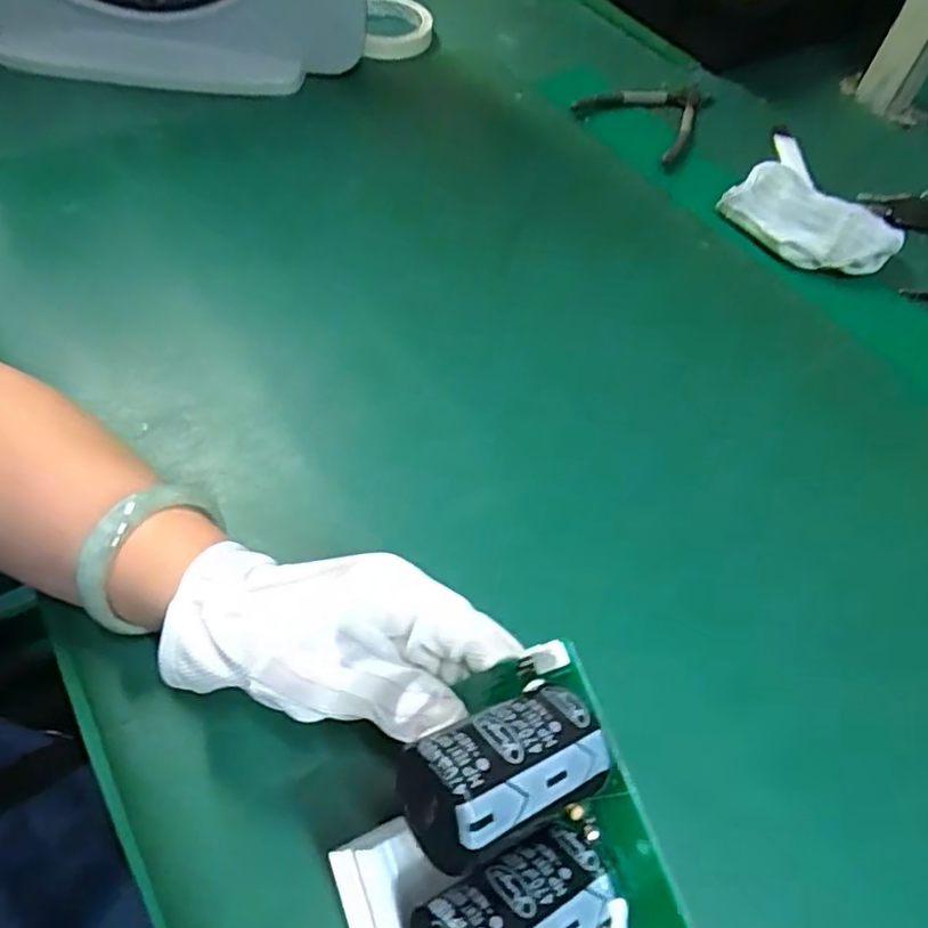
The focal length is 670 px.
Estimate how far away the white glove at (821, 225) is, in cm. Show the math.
Edge pixels: (732, 185), (884, 266)
Real size parallel to the image plane ≈ 13.7 cm
Apparent size = √((884 - 732)² + (266 - 185)²) = 172 px
Depth = focal length × real size / apparent size = 670 × 13.7 / 172 = 53.4 cm
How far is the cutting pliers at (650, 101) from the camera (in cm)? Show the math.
Edge pixels: (576, 100), (680, 161)
Real size parallel to the image plane ≈ 11.3 cm
Apparent size = √((680 - 576)² + (161 - 100)²) = 121 px
Depth = focal length × real size / apparent size = 670 × 11.3 / 121 = 62.6 cm
